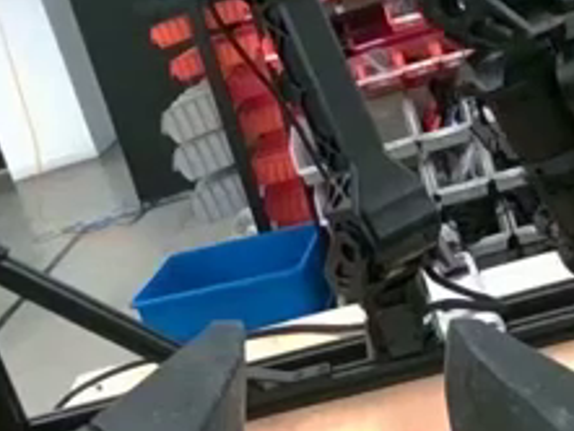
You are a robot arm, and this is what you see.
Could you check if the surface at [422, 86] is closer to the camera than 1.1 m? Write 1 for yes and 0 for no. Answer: 0
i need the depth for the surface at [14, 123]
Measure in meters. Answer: 5.54
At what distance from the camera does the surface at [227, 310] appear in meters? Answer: 2.45
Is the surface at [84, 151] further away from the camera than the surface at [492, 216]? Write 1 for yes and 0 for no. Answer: 1
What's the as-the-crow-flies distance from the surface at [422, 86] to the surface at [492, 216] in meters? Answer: 0.43
